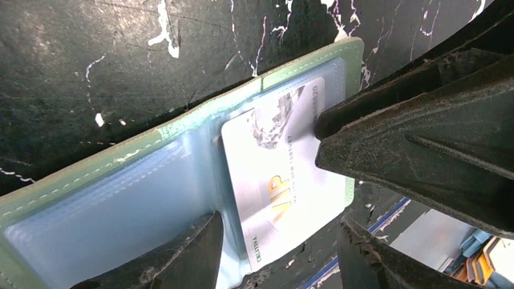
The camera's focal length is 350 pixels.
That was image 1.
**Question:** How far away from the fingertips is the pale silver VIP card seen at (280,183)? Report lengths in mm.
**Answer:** 19

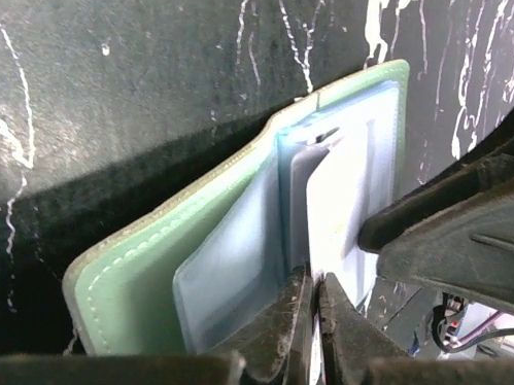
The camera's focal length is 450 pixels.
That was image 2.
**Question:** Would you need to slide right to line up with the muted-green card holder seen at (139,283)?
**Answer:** no

